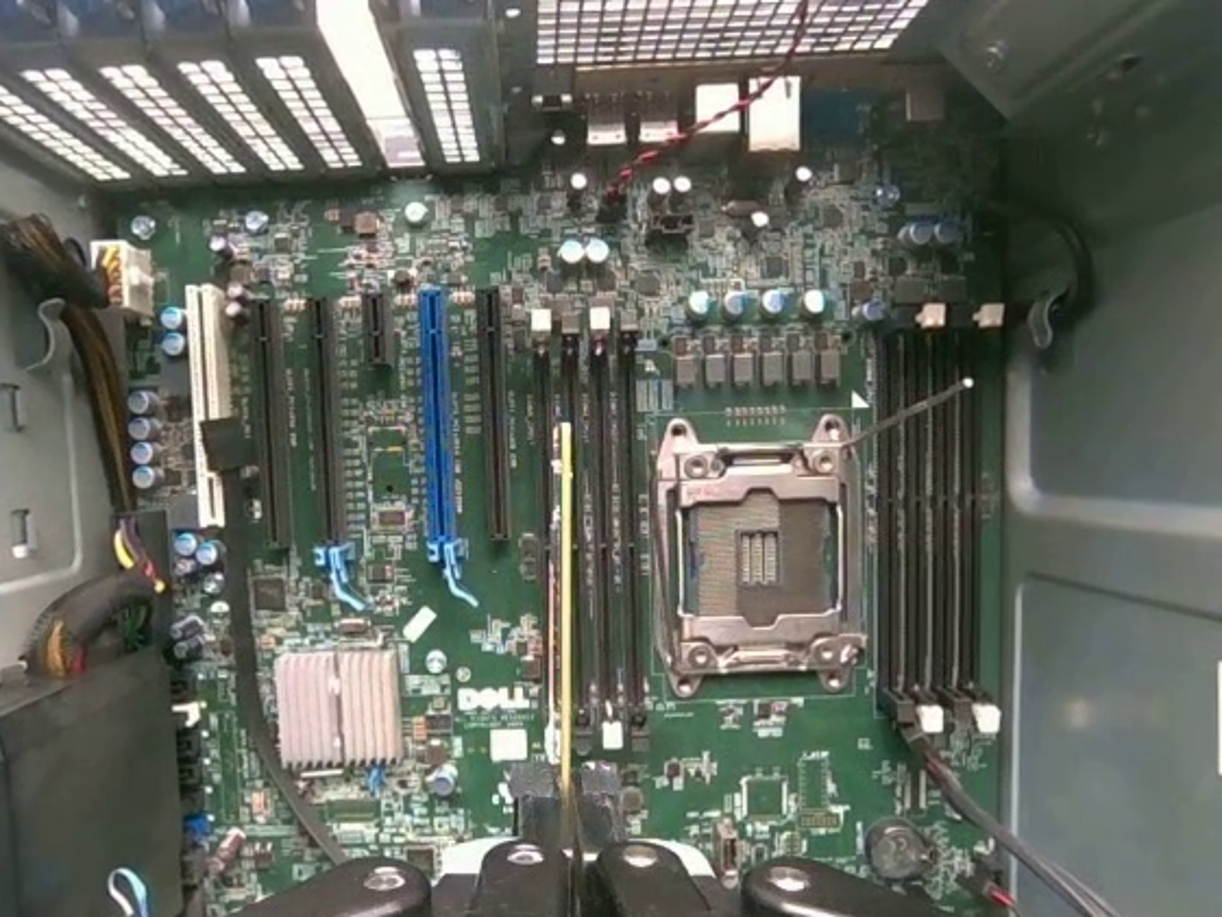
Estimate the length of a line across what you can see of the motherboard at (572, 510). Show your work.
True span ≈ 30.5 cm
Edge pixels: (170, 519), (996, 501)
Span in pixels = √((996 − 170)² + (519 − 501)²) = 826 px
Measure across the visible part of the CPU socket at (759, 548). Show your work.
True span ≈ 8.3 cm
Edge pixels: (757, 445), (762, 672)
Span in pixels = √((762 − 757)² + (672 − 445)²) = 227 px
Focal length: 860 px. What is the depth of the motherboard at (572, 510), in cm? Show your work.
Distance = focal length × true span / span in pixels = 860 × 30.5 / 826 = 31.8 cm
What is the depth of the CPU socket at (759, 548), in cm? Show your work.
Distance = focal length × true span / span in pixels = 860 × 8.3 / 227 = 31.4 cm
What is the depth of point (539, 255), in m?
0.311
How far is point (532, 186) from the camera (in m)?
0.309
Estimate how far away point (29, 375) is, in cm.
26.9
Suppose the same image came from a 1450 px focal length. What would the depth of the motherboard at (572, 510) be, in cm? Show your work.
Distance = focal length × true span / span in pixels = 1450 × 30.5 / 826 = 53.5 cm
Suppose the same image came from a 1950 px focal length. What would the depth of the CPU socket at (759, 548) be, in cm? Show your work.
Distance = focal length × true span / span in pixels = 1950 × 8.3 / 227 = 71.3 cm
